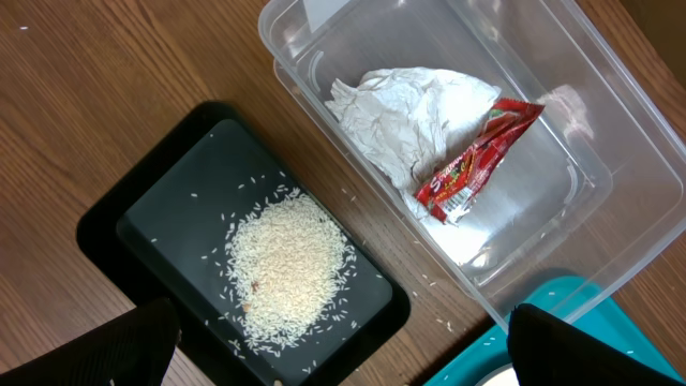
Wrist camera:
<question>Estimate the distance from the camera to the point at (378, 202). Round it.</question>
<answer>The point at (378, 202) sits about 35 centimeters away.</answer>
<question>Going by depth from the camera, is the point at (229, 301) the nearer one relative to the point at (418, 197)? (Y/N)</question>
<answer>N</answer>
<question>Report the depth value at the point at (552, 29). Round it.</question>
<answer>Looks like 28 centimeters.</answer>
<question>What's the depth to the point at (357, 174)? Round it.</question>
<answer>It's roughly 35 centimeters from the lens.</answer>
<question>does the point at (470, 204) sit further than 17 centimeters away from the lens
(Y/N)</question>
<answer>Y</answer>
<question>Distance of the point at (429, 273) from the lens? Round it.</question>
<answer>Around 36 centimeters.</answer>
